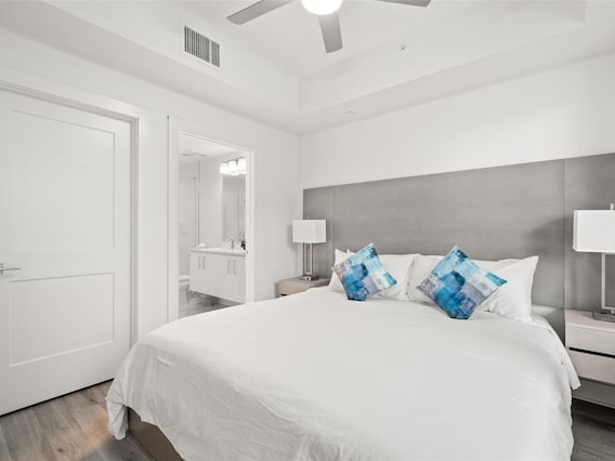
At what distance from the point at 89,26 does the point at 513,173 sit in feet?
10.7

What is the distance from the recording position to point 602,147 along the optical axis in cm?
233

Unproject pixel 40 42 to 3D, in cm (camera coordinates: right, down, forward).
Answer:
(-183, -129, 231)

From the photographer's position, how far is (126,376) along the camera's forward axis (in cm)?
186

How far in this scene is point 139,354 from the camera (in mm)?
1842

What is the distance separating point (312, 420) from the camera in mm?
1056

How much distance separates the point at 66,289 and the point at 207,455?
193 cm

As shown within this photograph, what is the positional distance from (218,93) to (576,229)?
3084mm

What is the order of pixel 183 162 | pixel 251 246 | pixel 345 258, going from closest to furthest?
pixel 345 258
pixel 251 246
pixel 183 162

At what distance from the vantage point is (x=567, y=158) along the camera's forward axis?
2.44 metres

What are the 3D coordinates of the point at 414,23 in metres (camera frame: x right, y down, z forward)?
(0.87, -1.69, 2.63)

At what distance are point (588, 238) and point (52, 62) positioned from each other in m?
3.84

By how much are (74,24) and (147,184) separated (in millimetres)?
1176

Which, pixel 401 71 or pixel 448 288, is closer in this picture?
pixel 448 288

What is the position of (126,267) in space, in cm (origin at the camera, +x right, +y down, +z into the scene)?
(-153, 32, 282)

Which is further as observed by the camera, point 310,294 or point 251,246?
point 251,246

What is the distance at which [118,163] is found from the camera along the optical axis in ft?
9.12

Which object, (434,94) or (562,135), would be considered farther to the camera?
(434,94)

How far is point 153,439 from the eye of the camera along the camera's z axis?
1.74 m

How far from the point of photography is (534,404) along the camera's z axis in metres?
1.11

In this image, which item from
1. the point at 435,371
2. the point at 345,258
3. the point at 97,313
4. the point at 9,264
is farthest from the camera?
the point at 345,258

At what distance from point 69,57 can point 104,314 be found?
196 centimetres

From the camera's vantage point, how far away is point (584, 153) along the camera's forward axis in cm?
239
